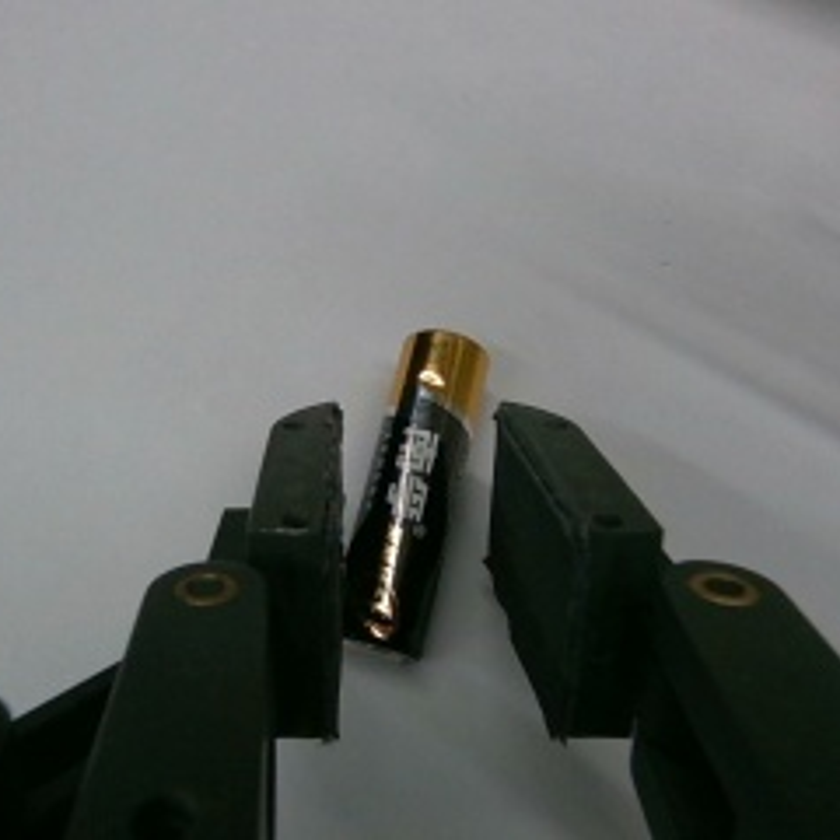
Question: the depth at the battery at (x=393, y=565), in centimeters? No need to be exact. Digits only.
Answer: 11

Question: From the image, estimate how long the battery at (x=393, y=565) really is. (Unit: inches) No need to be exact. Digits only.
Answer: 2

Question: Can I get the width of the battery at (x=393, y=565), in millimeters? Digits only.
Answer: 13

